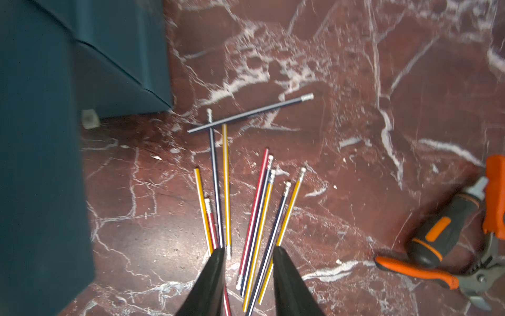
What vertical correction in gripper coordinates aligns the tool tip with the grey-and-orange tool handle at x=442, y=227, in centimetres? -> It's 9.7 centimetres down in the gripper's frame.
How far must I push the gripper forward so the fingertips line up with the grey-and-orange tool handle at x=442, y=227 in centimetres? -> About 11.1 centimetres, forward only.
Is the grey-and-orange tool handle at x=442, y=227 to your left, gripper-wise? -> No
